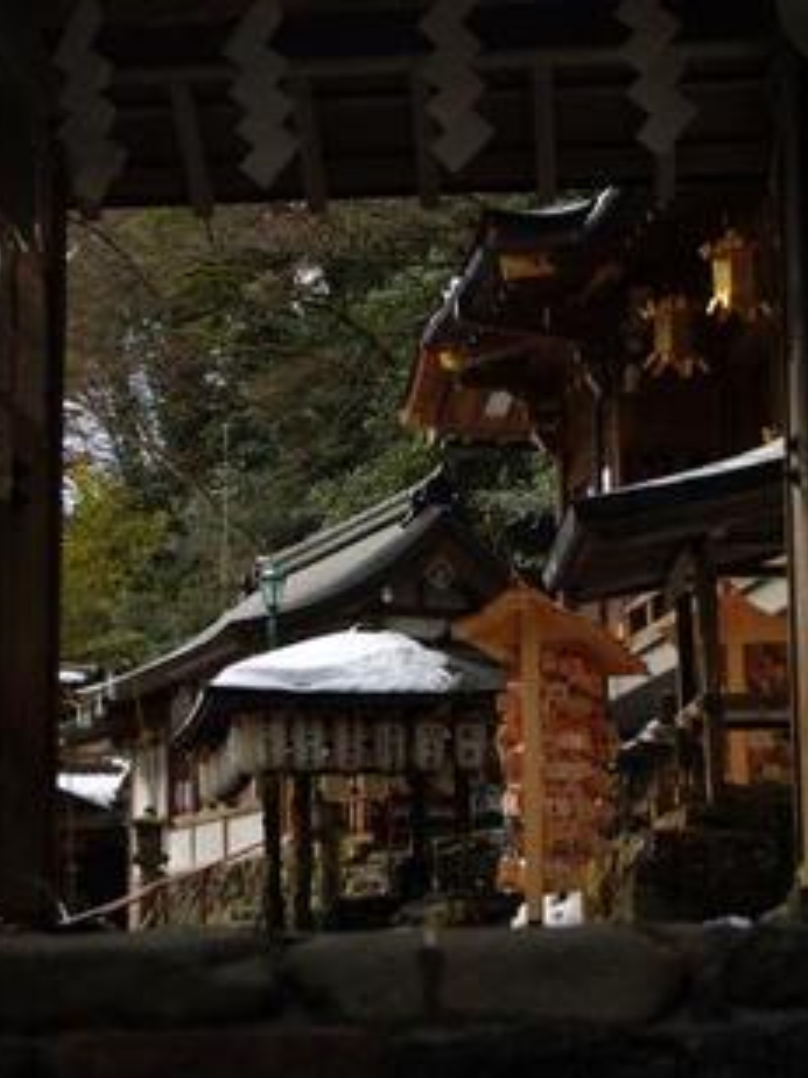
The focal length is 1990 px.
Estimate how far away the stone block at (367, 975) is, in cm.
437.5
